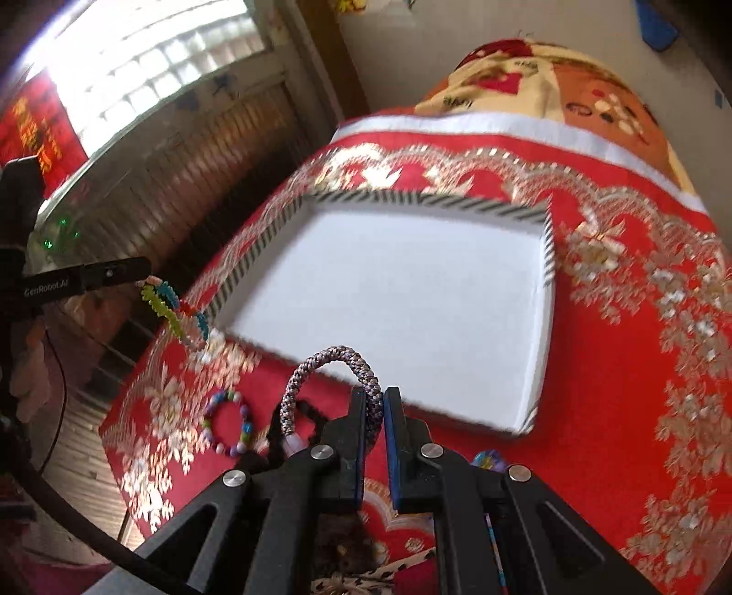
The point at (537,530) or the point at (139,372), which one's closer? Answer in a sentence. -> The point at (537,530) is in front.
Which object, the point at (333,176) or the point at (594,298), has more distance to the camera? Answer in a sentence. -> I'd go with the point at (333,176).
The point at (489,364) or the point at (215,235): which one is nearer the camera? Tell me briefly. -> The point at (489,364), I think.
Depth reading at the point at (544,189)? Tell me briefly. -> Close to 28.1 cm.
